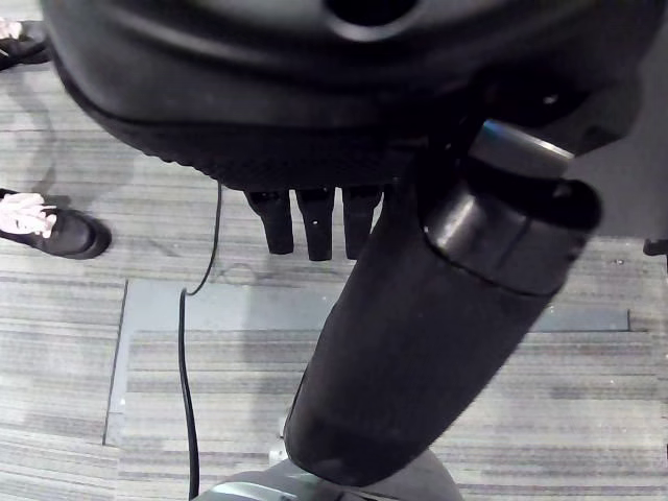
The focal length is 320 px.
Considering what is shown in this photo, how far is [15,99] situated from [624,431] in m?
1.48

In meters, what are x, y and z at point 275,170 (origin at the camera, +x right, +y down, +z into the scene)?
(-0.015, -0.018, 0.063)

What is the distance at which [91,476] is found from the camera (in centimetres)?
60.4

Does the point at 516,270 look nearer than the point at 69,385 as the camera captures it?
Yes

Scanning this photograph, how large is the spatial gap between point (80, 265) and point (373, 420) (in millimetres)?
814

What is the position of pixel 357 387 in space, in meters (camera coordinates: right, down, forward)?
(0.001, 0.026, 0.067)

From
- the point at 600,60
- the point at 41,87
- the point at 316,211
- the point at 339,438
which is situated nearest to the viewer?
the point at 600,60

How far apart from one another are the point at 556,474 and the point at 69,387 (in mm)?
951

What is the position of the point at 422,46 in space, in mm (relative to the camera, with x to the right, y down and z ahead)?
(7, -23, 34)

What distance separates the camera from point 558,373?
0.62 meters

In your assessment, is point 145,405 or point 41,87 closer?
point 145,405

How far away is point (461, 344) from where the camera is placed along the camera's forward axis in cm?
5.5

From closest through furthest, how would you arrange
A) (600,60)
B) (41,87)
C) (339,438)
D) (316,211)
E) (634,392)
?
(600,60), (339,438), (316,211), (634,392), (41,87)

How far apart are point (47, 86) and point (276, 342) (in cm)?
80.4

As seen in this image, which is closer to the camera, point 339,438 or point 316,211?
point 339,438

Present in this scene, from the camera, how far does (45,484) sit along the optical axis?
60.2 centimetres

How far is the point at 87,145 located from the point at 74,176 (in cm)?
7.5

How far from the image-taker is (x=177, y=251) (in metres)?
0.66

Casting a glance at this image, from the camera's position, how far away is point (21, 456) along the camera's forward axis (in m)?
0.61

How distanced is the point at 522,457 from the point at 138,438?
2.401ft

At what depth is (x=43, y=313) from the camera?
0.65m

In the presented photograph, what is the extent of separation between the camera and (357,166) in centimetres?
6.2

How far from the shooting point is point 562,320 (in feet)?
2.07
